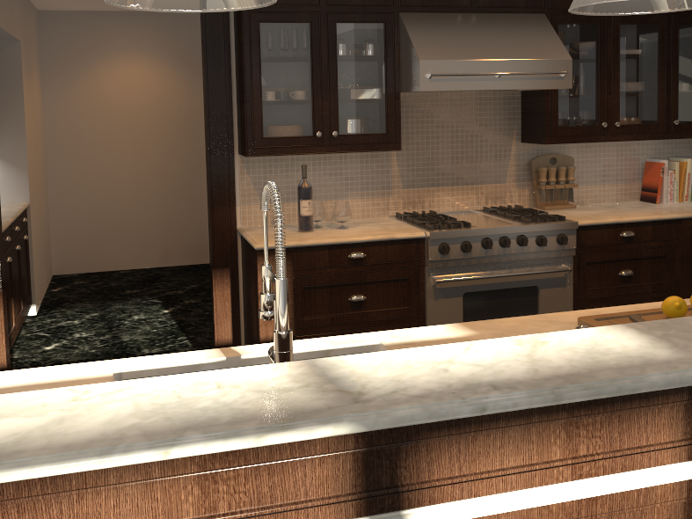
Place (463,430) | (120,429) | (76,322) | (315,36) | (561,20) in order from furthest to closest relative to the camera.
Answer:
1. (76,322)
2. (561,20)
3. (315,36)
4. (463,430)
5. (120,429)

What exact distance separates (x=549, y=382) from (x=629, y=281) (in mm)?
3486

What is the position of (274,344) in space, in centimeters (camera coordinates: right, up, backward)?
(-16, -19, -175)

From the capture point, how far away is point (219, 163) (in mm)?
4468

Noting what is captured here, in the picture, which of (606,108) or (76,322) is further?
(76,322)

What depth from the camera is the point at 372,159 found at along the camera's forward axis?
4728 mm

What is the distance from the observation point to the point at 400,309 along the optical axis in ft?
14.1

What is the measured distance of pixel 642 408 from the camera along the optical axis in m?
1.51

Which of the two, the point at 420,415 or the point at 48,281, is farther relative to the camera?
the point at 48,281

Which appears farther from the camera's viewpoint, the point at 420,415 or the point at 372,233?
the point at 372,233

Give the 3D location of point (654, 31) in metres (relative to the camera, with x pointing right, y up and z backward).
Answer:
(1.95, 1.43, -4.79)

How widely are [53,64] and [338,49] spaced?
167 inches

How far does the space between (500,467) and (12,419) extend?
86 centimetres

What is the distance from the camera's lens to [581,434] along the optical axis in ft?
4.89

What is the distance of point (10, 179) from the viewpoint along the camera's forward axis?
19.7 feet

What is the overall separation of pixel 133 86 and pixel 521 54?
15.1 ft

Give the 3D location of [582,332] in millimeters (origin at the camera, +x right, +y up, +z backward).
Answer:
(524, -160, -1758)

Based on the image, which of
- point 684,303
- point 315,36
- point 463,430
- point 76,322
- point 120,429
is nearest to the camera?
point 120,429

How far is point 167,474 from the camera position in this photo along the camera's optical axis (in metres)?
1.27

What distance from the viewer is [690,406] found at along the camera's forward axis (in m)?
1.55

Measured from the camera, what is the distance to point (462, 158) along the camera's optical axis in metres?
4.89

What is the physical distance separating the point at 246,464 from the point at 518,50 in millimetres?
3523

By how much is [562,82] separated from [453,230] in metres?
1.06
